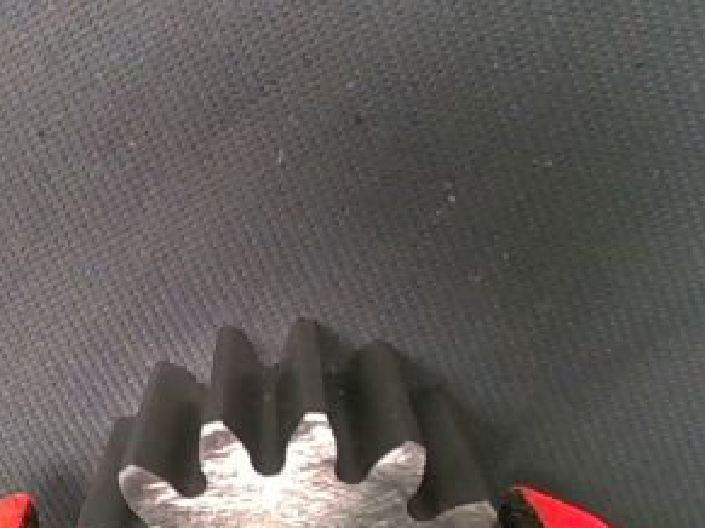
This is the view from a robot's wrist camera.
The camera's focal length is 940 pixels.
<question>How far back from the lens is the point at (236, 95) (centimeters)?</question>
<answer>9.5</answer>
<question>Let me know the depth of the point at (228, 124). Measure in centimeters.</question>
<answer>9.5</answer>
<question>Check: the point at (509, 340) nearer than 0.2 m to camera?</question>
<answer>yes</answer>
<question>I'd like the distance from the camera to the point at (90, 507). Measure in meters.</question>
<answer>0.082</answer>
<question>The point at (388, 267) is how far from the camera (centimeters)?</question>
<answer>10.1</answer>
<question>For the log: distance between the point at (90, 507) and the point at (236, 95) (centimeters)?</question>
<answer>4.3</answer>
